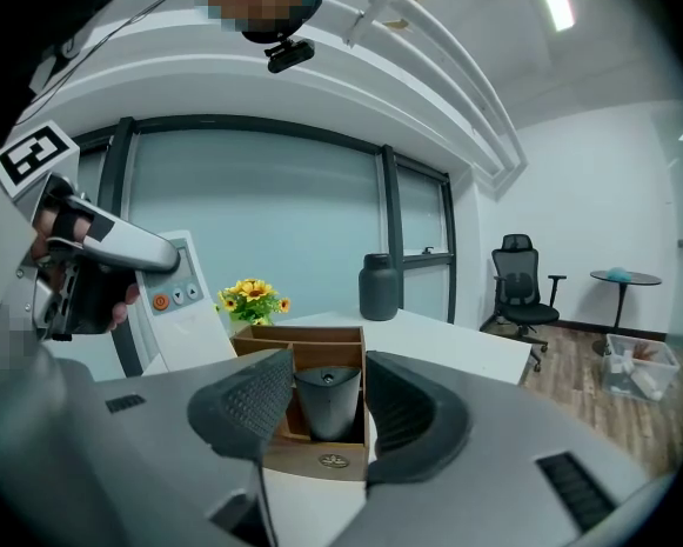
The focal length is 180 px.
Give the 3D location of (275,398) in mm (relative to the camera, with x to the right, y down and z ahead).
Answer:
(-37, 74, 89)

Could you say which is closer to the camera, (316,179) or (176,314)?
(176,314)

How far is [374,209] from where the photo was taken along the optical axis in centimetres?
123.8

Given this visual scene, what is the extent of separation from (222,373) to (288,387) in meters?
0.048

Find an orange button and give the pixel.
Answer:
(161, 301)

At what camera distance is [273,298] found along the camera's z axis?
1.374 ft

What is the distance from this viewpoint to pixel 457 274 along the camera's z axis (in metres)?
1.676

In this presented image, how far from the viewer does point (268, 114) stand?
728 mm

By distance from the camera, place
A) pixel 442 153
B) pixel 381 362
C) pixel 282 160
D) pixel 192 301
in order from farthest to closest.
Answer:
pixel 442 153 > pixel 282 160 > pixel 192 301 > pixel 381 362

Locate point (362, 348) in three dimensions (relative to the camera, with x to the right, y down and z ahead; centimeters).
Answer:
(2.7, 9.3, 21.0)

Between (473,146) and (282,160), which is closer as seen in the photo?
(282,160)

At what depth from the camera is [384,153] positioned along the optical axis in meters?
1.153

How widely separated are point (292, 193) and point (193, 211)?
0.542 meters

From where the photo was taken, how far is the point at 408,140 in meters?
1.070

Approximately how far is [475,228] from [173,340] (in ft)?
6.677

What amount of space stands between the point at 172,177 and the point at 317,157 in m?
0.854

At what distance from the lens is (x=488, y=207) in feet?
5.627

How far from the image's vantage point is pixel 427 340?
0.418m
